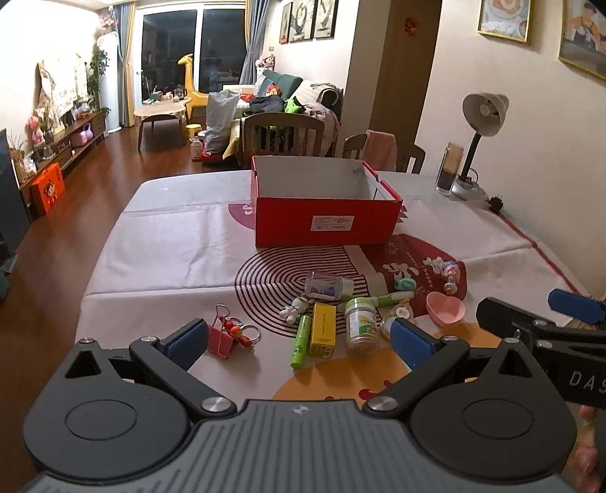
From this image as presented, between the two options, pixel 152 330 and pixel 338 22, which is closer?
pixel 152 330

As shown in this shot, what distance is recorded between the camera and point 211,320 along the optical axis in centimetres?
39.1

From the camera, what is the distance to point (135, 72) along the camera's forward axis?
136.85 inches

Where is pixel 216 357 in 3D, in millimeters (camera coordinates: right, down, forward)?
(-109, 138, 345)

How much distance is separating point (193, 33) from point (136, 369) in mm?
5292

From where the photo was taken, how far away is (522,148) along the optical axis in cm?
78.9

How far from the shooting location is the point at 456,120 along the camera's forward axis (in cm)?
110.5

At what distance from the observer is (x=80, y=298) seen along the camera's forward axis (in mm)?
1233

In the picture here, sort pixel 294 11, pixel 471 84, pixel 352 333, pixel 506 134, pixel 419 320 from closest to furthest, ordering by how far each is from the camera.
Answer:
pixel 352 333 < pixel 419 320 < pixel 506 134 < pixel 471 84 < pixel 294 11

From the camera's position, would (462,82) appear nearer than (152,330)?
No

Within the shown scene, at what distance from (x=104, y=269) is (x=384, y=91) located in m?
2.544

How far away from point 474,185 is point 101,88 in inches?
195.99

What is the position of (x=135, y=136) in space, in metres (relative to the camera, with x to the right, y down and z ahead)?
(-2.472, -1.746, 3.480)

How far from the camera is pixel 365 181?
672mm

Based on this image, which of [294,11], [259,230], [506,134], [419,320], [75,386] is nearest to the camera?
[75,386]

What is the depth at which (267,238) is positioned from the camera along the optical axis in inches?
20.83

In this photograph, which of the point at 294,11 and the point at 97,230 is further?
the point at 294,11

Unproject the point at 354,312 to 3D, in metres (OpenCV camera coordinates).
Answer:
(0.076, 0.083, 0.384)

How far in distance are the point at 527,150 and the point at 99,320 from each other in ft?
4.428

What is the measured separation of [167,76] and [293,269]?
16.369 feet

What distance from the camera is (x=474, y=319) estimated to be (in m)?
0.438

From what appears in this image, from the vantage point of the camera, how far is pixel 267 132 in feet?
6.330

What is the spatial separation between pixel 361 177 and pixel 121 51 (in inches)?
194.38
